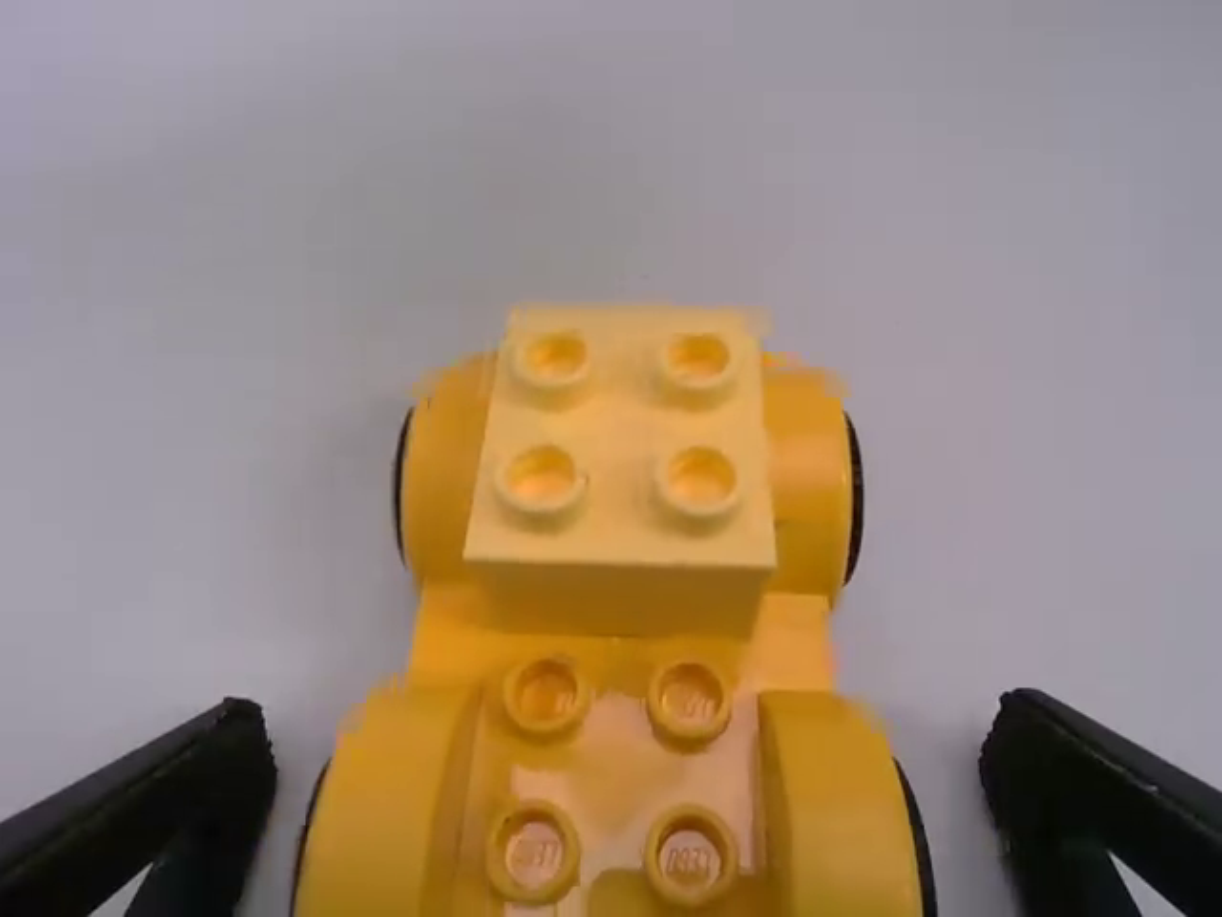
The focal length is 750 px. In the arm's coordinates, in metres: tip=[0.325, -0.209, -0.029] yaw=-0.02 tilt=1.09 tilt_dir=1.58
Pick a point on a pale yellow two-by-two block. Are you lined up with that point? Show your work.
Pale yellow two-by-two block: at (623, 461)
Where the gripper would land, going straight down: (631, 736)
Gap right in the picture ≈ 0.001 m
Gap up in the picture ≈ 0.021 m
Picture right, in the arm's axes = (cos(yaw), sin(yaw)) = (cos(-0.02), sin(-0.02)) = (1.000, -0.020)
Picture up, in the arm's axes = (-sin(yaw), cos(yaw)) = (0.020, 1.000)
Move = gap right * picture right + gap up * picture up = 0.001 * (1.000, -0.020) + 0.021 * (0.020, 1.000) = (0.001, 0.021) m
Goal = tip + move = (0.325, -0.209) + (0.001, 0.021) = (0.326, -0.188) m
Length of the move = sqrt(0.001^2 + 0.021^2) = 0.021 m
Lined up (within 0.02 m)? 0.021 >= 0.02, so no
